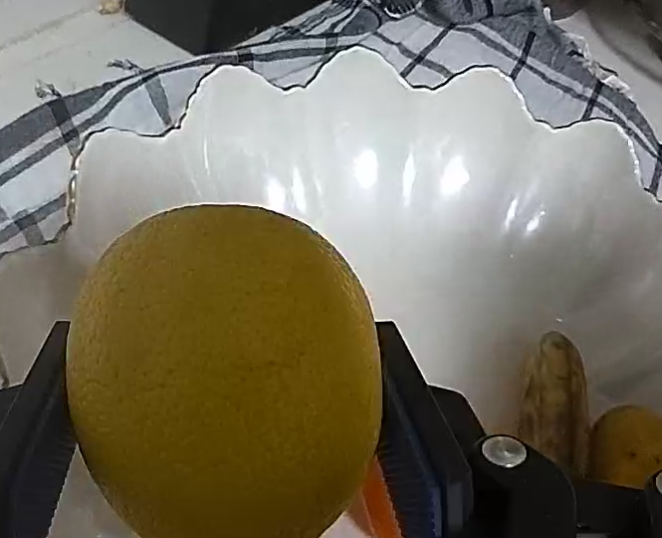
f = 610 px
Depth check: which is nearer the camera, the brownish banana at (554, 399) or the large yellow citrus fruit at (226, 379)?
The large yellow citrus fruit is closer.

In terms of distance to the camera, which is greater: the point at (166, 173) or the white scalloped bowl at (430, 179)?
That's the white scalloped bowl at (430, 179).

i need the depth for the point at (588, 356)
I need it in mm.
Looks like 252 mm.

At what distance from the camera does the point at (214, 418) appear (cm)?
Estimated at 7.9 cm.

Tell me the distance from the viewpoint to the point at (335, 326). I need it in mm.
Somewhere near 89 mm.

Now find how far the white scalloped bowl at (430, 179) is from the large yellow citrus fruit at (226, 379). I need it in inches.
8.1 in or so.

